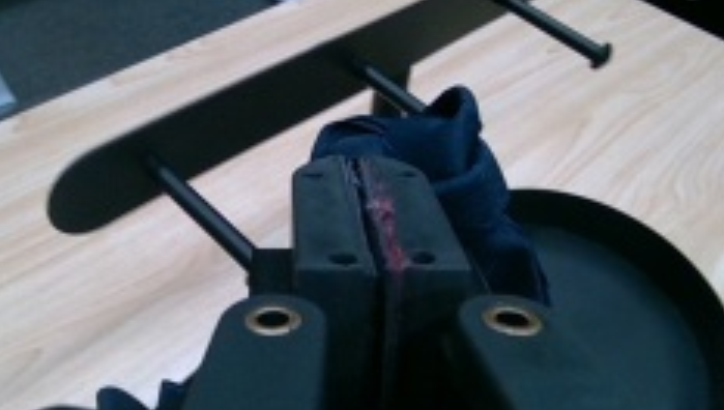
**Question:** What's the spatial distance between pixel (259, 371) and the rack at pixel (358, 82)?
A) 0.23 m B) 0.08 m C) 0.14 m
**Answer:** C)

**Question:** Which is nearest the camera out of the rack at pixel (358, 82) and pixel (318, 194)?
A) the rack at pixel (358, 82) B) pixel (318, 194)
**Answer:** B)

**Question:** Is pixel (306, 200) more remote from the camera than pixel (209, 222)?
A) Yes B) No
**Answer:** B)

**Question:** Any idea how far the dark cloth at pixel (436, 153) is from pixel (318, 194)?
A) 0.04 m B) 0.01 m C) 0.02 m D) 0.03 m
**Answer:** A)

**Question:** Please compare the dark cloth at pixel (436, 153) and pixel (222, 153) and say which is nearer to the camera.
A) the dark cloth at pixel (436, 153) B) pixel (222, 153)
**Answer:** A)

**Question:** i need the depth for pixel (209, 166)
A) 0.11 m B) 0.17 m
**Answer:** B)

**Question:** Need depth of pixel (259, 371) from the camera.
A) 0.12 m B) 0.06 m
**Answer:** B)

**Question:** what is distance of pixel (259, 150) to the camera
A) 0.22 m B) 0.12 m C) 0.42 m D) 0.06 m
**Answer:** C)

